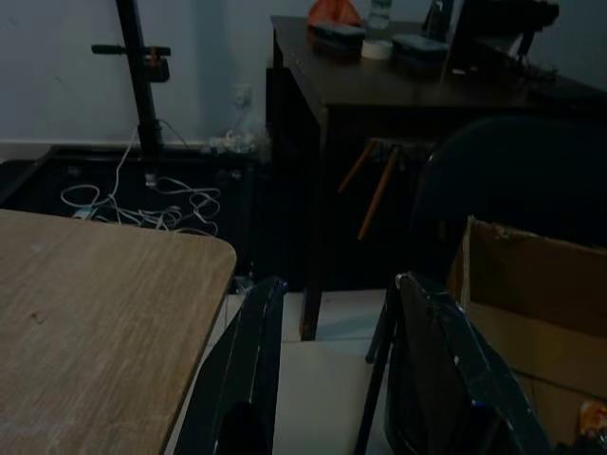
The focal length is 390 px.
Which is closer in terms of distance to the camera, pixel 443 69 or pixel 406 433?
pixel 406 433

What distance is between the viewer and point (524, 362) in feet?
1.994

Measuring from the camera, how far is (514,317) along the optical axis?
686mm

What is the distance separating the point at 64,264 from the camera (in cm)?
29.6

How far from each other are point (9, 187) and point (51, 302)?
133.4 cm

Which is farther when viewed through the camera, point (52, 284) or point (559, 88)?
point (559, 88)

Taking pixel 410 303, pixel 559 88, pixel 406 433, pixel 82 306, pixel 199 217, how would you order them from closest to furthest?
pixel 410 303
pixel 82 306
pixel 406 433
pixel 559 88
pixel 199 217

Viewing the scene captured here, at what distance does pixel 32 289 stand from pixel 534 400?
629 mm

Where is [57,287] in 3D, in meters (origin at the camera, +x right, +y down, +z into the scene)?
(-0.180, 0.045, 0.277)

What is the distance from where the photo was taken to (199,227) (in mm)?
1396

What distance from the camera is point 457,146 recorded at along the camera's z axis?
24.38 inches

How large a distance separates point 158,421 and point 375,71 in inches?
34.06

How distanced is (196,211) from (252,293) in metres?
1.426

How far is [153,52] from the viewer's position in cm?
130.4

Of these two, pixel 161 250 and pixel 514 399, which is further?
pixel 161 250

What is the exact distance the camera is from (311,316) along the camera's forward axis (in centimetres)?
101.3

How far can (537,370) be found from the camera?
598 mm

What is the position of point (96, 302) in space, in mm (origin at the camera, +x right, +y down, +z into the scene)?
(-147, 54, 268)

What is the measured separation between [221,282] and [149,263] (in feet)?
0.200

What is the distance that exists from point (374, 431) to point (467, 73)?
2.880 ft

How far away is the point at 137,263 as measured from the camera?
0.986 feet

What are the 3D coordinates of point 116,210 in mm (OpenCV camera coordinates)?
(-692, -55, 1396)

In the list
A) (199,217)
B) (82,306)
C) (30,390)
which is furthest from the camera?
(199,217)
